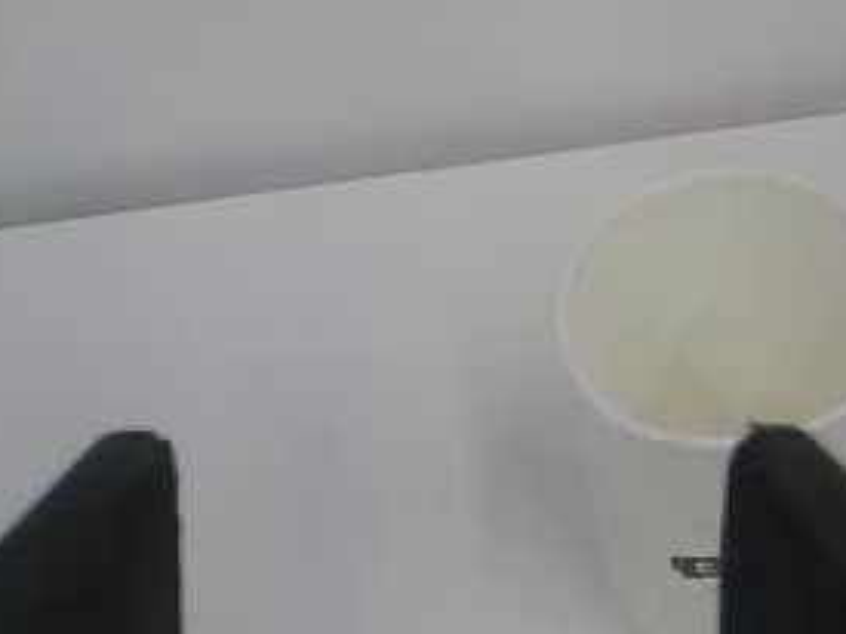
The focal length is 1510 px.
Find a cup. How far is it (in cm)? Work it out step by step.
Position in the image: (733, 303)
Opposite edges: (596, 536), (808, 189)
Apparent span = √((808 - 596)² + (536 - 189)²) = 407 px
Physical span ≈ 10.5 cm
Depth = focal length · physical span / apparent span = 1510 · 10.5 / 407 = 39.0 cm
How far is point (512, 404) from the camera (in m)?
0.494
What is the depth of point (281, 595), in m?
0.447
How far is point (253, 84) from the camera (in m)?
0.576
